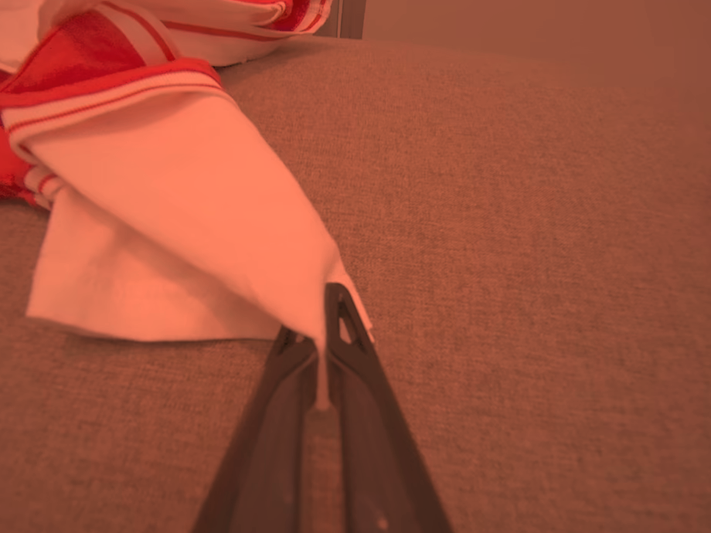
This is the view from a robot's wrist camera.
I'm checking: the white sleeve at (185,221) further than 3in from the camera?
yes
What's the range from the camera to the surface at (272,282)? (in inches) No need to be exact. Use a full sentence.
From the viewpoint of this photo, the surface at (272,282) is 4in away.
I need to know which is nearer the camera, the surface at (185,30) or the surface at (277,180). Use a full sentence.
Between the surface at (185,30) and the surface at (277,180), the lens is nearest to the surface at (277,180).
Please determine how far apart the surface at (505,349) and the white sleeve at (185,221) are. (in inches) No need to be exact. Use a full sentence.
The distance separating the surface at (505,349) and the white sleeve at (185,221) is roughly 4in.
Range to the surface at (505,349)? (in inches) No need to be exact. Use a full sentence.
The depth of the surface at (505,349) is 5in.
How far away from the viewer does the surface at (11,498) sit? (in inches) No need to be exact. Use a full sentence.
Measured from the camera, the surface at (11,498) is 3in away.
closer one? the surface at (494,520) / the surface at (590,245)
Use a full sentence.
Measured from the camera, the closer of the surface at (494,520) and the surface at (590,245) is the surface at (494,520).
